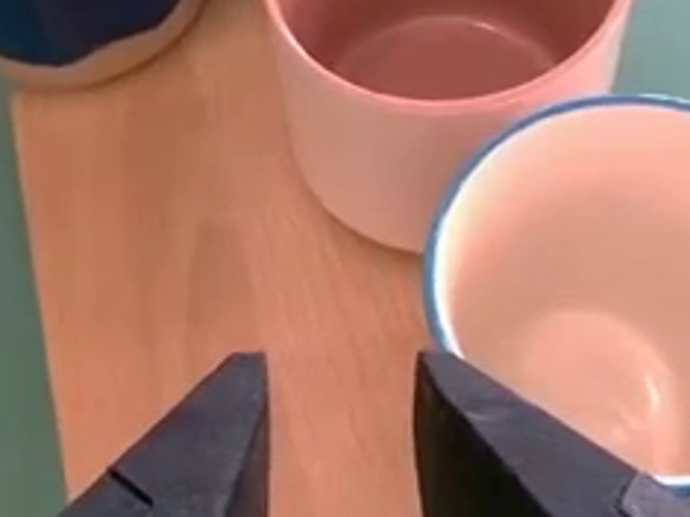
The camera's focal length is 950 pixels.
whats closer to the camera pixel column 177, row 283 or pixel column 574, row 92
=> pixel column 574, row 92
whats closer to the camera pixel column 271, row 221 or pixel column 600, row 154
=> pixel column 600, row 154
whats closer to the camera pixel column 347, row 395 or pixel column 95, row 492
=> pixel column 95, row 492
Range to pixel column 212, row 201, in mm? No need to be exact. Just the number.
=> 329
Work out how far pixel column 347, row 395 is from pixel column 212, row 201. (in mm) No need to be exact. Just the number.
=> 84
